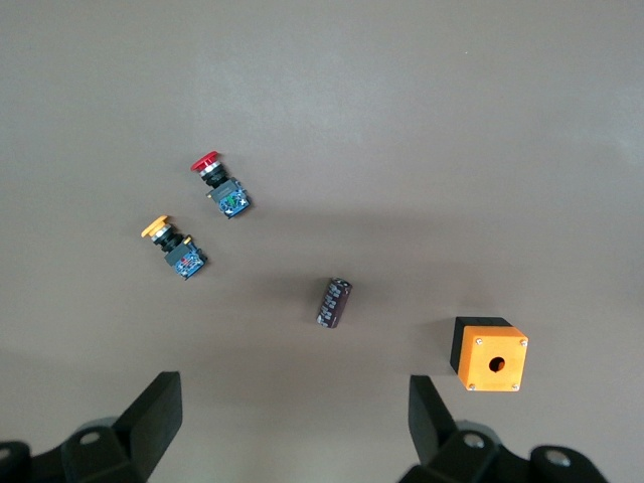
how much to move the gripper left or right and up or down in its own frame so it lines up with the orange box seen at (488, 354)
224 mm right, then 121 mm down.
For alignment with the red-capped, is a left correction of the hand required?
Yes.
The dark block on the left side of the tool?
No.
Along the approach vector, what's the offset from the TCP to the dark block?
341 mm.
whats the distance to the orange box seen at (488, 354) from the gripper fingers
408 mm.
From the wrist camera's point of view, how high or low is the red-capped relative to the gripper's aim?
95 mm up.
